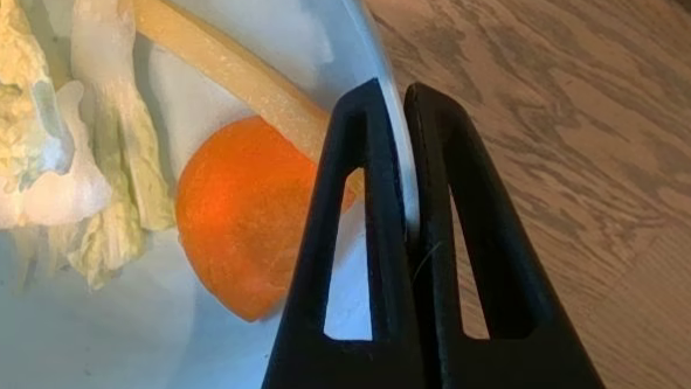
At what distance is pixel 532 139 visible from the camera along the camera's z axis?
0.672 m

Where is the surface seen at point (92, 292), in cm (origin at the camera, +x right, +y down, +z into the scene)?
(-5.7, 2.2, 17.1)

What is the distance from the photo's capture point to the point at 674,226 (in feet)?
2.310

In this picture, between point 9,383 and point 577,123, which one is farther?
point 577,123

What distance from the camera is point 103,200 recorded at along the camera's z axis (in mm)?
158

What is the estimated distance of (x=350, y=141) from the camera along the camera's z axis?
11.4 centimetres

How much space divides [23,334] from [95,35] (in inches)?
2.64

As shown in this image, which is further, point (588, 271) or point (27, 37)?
point (588, 271)

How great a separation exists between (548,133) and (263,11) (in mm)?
563

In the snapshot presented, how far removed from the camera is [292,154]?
0.149 metres

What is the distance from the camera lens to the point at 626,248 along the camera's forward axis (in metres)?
0.715

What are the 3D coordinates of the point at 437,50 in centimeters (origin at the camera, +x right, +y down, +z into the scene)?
(7.9, -12.4, 63.9)

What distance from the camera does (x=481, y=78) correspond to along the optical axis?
25.56 inches

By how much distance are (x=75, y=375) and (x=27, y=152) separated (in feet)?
0.160

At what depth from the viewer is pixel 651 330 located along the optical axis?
29.65 inches

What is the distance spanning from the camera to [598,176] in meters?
0.685

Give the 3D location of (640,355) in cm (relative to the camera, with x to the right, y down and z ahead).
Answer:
(29.4, 16.0, 76.5)

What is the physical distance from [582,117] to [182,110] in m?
0.562

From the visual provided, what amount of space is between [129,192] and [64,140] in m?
0.018

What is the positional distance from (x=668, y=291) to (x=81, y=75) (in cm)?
69.7

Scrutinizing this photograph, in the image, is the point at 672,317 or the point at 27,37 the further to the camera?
the point at 672,317
